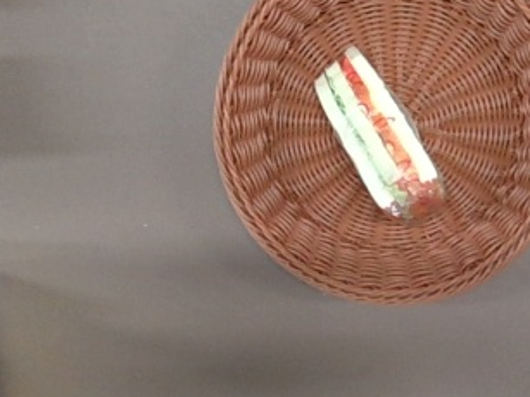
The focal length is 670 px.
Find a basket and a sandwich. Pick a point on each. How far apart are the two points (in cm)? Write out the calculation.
Basket: pixel (503, 35), depth ≈ 54.5 cm
Sandwich: pixel (378, 132), depth ≈ 49.7 cm
Difference across the image ≈ 13.8 cm
Depth difference = 54.5 - 49.7 = 4.8 cm
Distance = √(difference across the image² + depth difference²) = √(13.8² + 4.8²) = 14.6 cm
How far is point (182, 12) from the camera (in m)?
0.572
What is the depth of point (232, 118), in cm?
54.7
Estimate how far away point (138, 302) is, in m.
0.648
